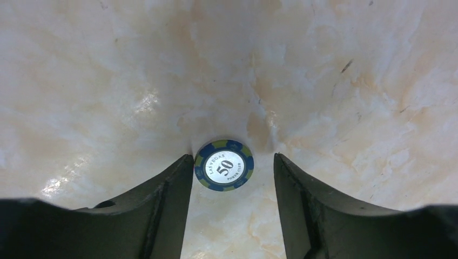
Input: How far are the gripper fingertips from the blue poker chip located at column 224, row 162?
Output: 0.6 centimeters
